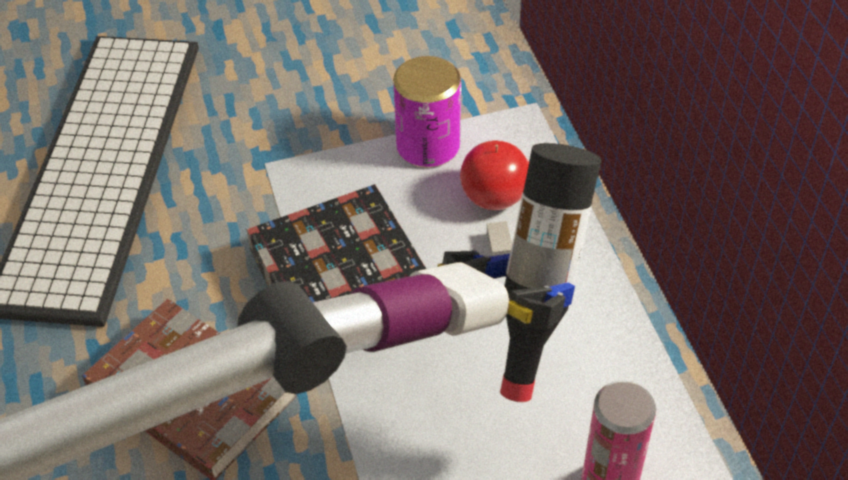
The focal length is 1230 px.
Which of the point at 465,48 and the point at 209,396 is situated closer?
the point at 209,396

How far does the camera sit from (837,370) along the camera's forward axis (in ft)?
4.807

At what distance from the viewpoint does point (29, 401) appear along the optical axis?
1214mm

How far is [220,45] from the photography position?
5.090ft

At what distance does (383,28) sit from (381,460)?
0.625 m

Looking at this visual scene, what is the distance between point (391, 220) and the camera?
4.291ft

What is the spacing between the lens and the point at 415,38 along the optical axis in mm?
1554

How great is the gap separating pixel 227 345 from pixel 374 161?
592mm

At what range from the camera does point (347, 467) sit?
3.809ft

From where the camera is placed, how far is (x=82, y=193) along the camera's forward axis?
1369mm

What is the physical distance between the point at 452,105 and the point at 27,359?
518 mm

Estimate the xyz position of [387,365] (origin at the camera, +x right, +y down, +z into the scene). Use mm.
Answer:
(-37, 126, 1234)

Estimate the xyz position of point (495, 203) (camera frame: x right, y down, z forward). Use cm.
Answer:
(7.7, -3.9, 132.8)

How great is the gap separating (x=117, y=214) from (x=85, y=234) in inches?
1.67

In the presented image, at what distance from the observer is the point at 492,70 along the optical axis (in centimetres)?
151.3

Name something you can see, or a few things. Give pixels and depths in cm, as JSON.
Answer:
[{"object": "can", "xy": [619, 432], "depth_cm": 103.0}, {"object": "block", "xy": [498, 238], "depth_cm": 131.3}]

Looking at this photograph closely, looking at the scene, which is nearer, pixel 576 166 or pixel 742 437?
pixel 576 166
